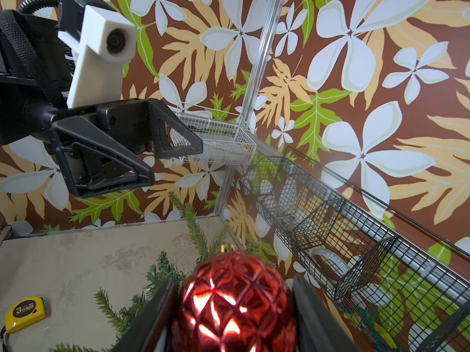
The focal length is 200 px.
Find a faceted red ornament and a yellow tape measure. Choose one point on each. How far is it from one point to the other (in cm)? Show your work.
Faceted red ornament: pixel (234, 314), depth ≈ 7.1 cm
Yellow tape measure: pixel (25, 313), depth ≈ 42.3 cm
Difference across the image ≈ 50.1 cm
Depth difference = 42.3 - 7.1 = 35.2 cm
Distance = √(difference across the image² + depth difference²) = √(50.1² + 35.2²) = 61.2 cm
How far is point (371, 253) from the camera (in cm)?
43.0
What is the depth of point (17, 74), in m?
0.183
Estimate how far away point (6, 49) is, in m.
0.175
